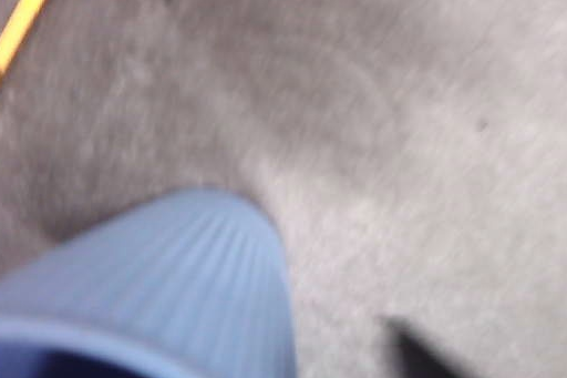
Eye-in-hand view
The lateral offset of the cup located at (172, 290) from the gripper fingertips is 3.6 centimetres left.
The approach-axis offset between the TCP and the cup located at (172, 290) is 0.8 centimetres.
